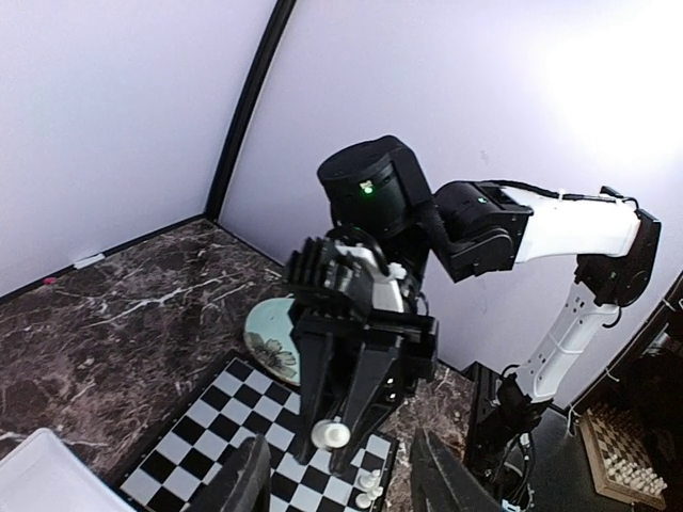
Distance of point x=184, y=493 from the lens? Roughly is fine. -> ~31 cm
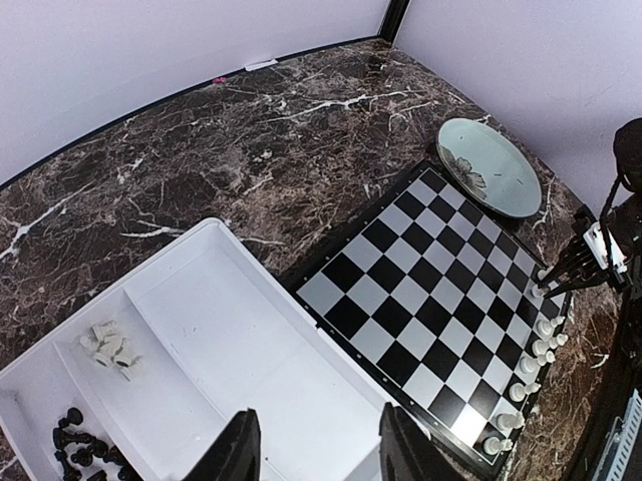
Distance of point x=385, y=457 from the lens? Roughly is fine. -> ~8 cm
